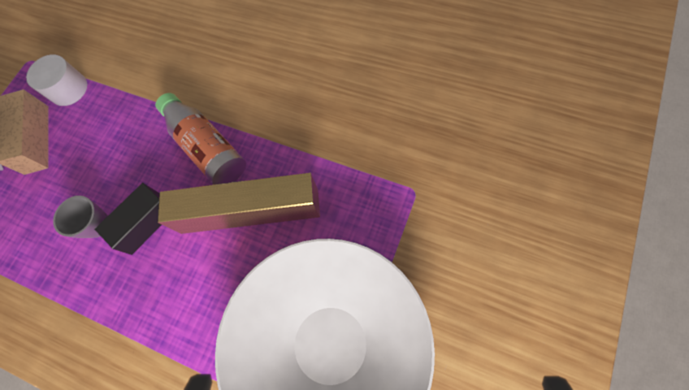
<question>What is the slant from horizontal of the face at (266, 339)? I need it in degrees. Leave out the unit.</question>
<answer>40</answer>
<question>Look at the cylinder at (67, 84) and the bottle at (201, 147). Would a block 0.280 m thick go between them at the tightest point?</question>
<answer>nope</answer>
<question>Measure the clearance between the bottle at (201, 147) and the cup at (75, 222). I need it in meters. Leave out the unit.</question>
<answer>0.119</answer>
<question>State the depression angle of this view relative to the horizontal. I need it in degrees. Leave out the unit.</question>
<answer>70</answer>
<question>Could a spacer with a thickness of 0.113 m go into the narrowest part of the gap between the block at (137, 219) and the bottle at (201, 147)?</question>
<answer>nope</answer>
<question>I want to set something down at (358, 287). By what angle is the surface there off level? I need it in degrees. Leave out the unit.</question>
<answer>40</answer>
